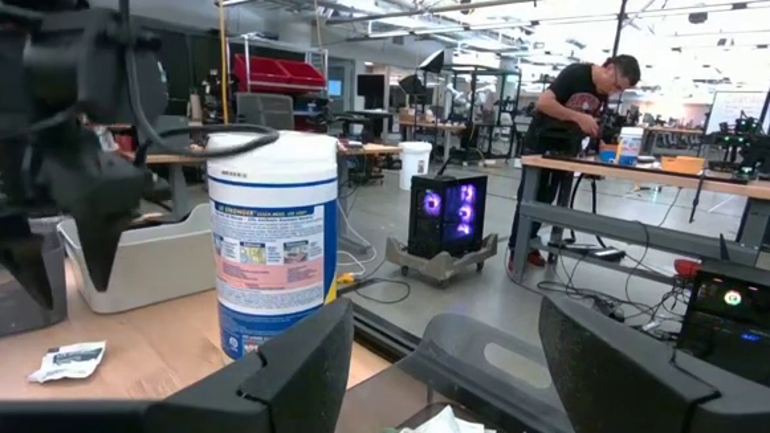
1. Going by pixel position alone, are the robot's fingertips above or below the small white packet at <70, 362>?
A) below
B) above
B) above
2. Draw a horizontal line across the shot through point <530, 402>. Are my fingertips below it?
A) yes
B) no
B) no
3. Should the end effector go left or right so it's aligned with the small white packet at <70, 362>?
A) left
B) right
A) left
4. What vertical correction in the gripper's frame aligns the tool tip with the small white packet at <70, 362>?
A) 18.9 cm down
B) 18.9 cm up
A) 18.9 cm down
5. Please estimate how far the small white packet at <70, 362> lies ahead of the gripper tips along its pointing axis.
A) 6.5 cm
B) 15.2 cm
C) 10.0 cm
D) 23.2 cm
D) 23.2 cm
